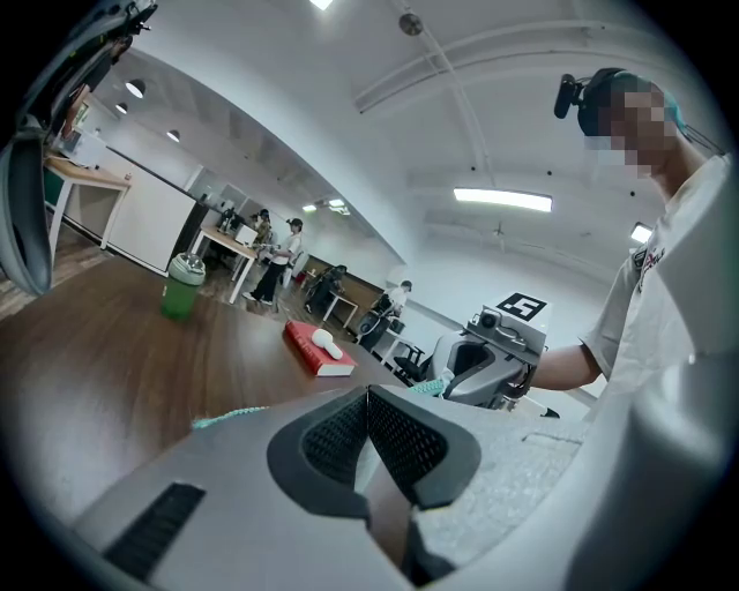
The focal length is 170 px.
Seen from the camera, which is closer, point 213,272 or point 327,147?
point 327,147

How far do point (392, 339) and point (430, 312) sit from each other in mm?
1003

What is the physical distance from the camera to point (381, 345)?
3.782 metres

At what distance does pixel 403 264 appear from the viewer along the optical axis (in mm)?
3979

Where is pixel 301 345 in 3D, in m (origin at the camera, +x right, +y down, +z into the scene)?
(-0.232, 0.168, 0.572)

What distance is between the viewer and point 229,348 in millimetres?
360

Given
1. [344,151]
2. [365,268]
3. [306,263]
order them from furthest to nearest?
[306,263]
[365,268]
[344,151]

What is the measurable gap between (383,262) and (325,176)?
106.13 inches

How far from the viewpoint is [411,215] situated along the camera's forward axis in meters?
3.475

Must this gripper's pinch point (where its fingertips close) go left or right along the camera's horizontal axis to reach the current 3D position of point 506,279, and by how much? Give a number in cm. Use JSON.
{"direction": "right", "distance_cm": 254.6}

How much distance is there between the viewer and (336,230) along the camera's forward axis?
5.520m

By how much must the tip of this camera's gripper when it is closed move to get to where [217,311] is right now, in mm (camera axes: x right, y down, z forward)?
(-497, -9, 350)

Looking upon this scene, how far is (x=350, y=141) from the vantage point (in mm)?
2144

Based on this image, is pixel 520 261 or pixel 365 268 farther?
pixel 365 268

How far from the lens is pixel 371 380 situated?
0.703m

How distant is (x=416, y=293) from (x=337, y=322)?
2.425 metres

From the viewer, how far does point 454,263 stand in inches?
135.42

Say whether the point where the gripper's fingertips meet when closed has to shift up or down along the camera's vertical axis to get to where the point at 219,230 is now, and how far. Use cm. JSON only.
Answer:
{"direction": "up", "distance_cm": 115.4}

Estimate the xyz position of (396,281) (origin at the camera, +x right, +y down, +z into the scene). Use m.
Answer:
(0.629, -0.375, 3.934)

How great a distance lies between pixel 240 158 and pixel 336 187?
4866 millimetres

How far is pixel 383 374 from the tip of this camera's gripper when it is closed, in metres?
0.829

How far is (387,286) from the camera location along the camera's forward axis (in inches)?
166.53

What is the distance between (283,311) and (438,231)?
12.464 ft

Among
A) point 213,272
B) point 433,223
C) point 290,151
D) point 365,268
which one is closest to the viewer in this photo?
point 290,151

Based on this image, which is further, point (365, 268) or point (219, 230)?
point (365, 268)

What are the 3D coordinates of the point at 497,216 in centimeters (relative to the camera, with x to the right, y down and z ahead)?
(233.4, -148.3, 260.0)

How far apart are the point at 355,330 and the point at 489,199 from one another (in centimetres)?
399.4
